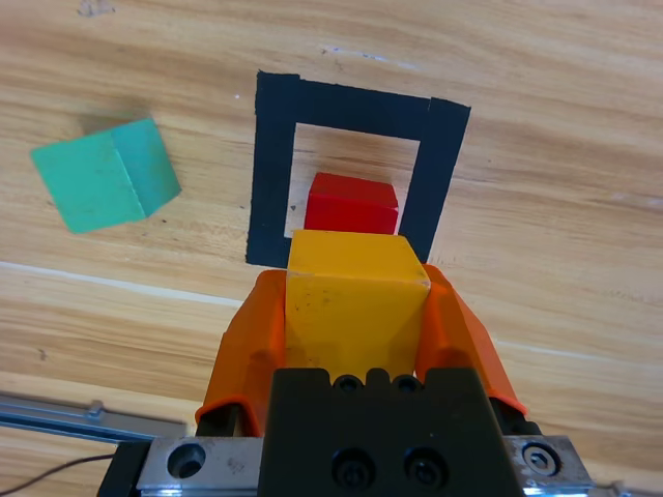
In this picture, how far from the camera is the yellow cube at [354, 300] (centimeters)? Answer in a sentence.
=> The yellow cube at [354, 300] appears at a camera distance of 12 centimeters.
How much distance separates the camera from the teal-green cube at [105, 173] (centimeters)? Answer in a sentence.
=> In this image, the depth of the teal-green cube at [105, 173] is roughly 17 centimeters.
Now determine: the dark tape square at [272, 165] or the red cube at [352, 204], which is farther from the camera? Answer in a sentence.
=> Seen from the camera, of the dark tape square at [272, 165] and the red cube at [352, 204] the further one is the dark tape square.
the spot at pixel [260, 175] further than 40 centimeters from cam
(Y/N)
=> N
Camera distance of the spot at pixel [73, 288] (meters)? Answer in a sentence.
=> The range from the camera to the spot at pixel [73, 288] is 0.25 meters.
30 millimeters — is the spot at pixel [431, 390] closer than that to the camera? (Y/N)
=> N
